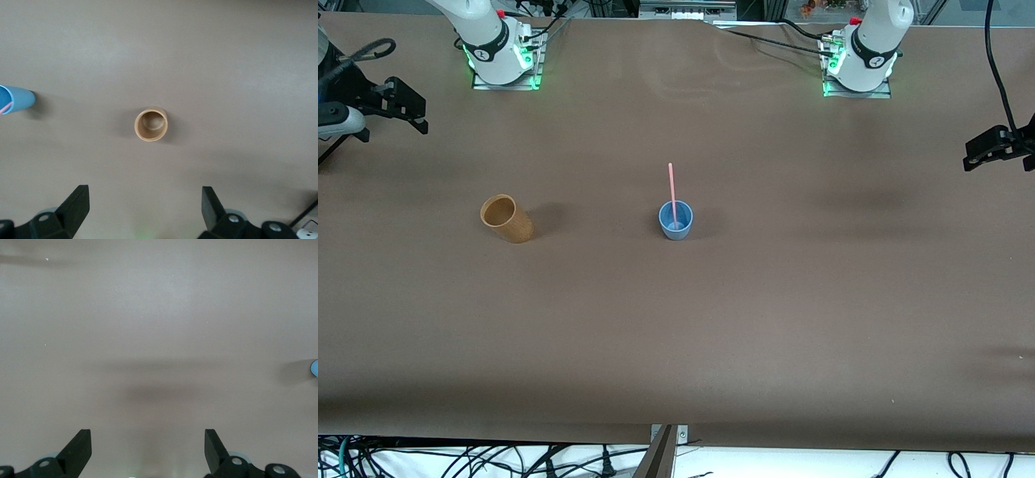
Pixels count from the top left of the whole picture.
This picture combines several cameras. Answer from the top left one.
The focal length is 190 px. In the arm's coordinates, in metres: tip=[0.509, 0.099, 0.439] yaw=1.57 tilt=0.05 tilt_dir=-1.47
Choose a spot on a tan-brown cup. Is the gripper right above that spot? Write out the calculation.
Tan-brown cup: at (151, 125)
Where the gripper would land: (162, 122)
Offset right in the picture ~ -0.033 m
Offset up in the picture ~ -0.008 m
Picture right, in the arm's axes = (cos(yaw), sin(yaw)) = (cos(1.57), sin(1.57)) = (0.001, 1.000)
Picture up, in the arm's axes = (-sin(yaw), cos(yaw)) = (-1.000, 0.001)
Move = offset right * picture right + offset up * picture up = -0.033 * (0.001, 1.000) + (-0.008) * (-1.000, 0.001) = (0.008, -0.033) m
Goal = tip + move = (0.509, 0.099) + (0.008, -0.033) = (0.517, 0.066) m
Length of the move = sqrt(0.008**2 + (-0.033)**2) = 0.034 m
Lined up (within 0.02 m)? 0.034 >= 0.02, so no
